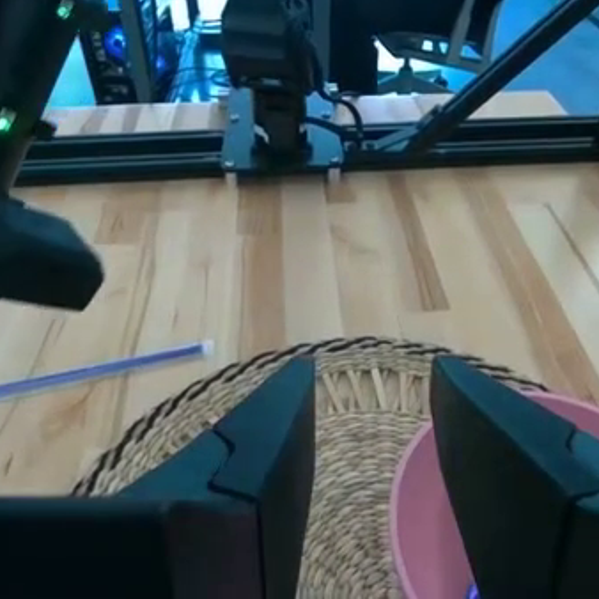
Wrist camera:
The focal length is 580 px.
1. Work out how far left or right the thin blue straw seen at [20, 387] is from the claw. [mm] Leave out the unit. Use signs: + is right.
-231
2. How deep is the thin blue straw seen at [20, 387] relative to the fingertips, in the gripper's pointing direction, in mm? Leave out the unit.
265
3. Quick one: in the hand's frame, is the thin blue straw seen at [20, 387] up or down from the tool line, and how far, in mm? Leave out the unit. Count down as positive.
154
